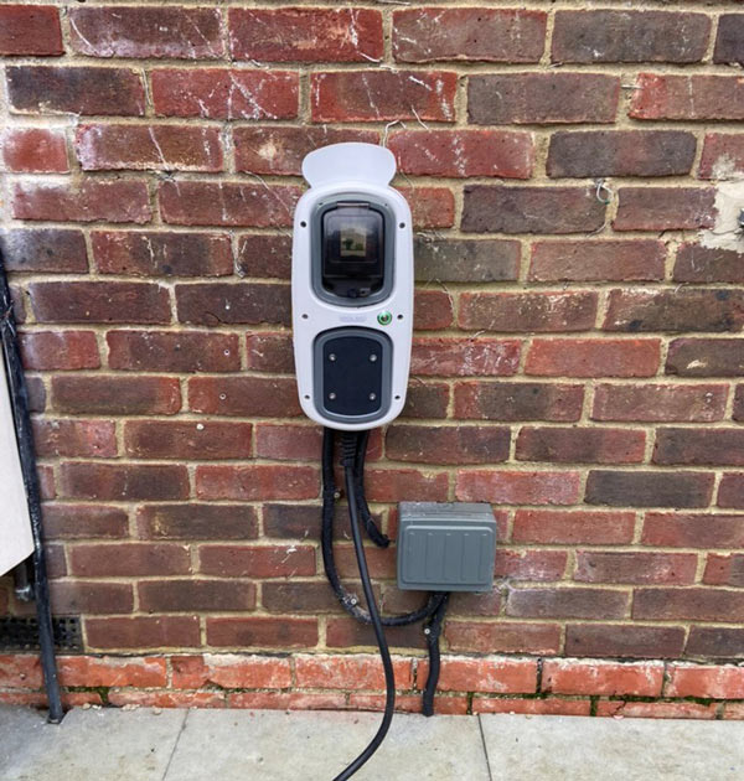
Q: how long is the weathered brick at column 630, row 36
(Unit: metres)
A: around 0.23 metres
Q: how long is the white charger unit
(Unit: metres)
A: around 0.40 metres
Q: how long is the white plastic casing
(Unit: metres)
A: around 0.40 metres
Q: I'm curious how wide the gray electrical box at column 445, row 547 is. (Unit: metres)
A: around 0.16 metres
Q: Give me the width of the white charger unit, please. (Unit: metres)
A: around 0.17 metres
